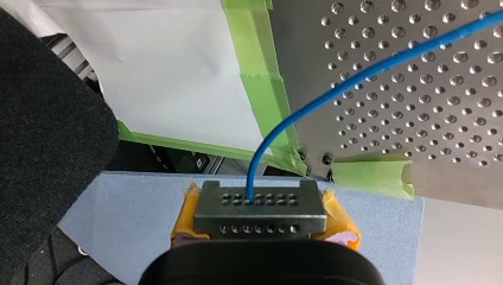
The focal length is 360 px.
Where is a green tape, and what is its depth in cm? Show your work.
Position in the image: (373, 177)
Edge pixels: (335, 181), (401, 180)
Size in pixels = √((401 - 335)² + (181 - 180)²) = 66 px
Physical size ≈ 7.3 cm
Depth = focal length × physical size / size in pixels = 360 × 7.3 / 66 = 39.8 cm
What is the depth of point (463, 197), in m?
0.355
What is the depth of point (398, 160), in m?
0.350
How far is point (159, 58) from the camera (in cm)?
38.7
